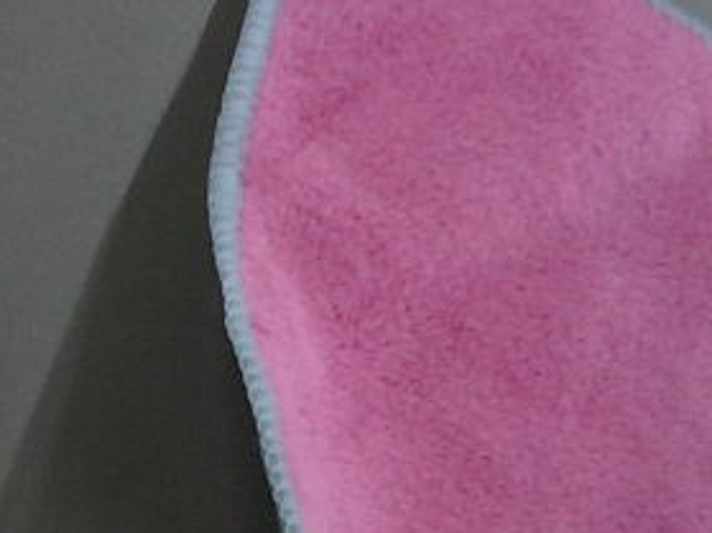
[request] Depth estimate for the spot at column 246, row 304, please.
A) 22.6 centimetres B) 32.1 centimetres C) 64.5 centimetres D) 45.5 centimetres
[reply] A)
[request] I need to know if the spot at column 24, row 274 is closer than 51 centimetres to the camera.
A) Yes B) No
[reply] A)
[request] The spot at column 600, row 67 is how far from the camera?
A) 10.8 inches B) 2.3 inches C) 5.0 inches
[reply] A)
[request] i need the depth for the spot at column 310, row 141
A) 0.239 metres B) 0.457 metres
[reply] A)
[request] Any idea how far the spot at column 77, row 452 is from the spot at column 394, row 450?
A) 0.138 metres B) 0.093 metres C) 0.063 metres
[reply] C)
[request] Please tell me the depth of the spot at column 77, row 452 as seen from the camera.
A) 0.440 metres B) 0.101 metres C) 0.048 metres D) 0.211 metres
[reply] D)
